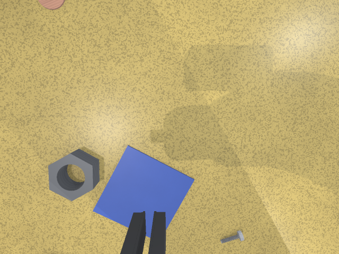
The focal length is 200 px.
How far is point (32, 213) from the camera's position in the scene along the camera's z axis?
201 millimetres

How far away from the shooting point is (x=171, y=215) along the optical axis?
0.679 feet

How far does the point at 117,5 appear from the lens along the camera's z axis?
0.604 feet

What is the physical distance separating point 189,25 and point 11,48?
16.7 centimetres

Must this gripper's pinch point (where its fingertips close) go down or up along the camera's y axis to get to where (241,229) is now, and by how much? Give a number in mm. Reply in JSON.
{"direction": "down", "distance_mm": 69}

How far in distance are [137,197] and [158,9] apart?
0.183m

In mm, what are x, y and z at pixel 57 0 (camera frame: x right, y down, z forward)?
(-101, -114, 179)

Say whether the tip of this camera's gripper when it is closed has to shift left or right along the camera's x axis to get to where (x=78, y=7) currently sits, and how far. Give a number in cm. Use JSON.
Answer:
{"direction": "left", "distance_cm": 7.4}

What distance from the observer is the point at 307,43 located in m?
0.198

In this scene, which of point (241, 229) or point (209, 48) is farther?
point (241, 229)

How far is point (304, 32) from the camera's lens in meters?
0.197

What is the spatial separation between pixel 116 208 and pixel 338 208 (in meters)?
0.241

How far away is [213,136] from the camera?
0.666 feet

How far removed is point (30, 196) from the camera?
19.9 centimetres

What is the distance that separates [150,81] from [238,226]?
179 millimetres

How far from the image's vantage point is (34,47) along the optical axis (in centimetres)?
18.4

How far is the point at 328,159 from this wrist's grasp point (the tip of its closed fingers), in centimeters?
21.6

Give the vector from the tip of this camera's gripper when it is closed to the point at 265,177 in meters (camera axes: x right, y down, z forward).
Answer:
(0.110, 0.010, 0.121)

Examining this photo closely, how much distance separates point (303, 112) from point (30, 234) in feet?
1.005

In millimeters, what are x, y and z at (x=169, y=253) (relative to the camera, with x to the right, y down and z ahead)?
(0, 136, 214)

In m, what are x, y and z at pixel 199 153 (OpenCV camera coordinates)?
(0.031, 0.027, 0.204)

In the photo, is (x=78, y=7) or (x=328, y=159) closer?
(x=78, y=7)

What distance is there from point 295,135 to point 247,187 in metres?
0.073

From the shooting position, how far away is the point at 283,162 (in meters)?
0.210
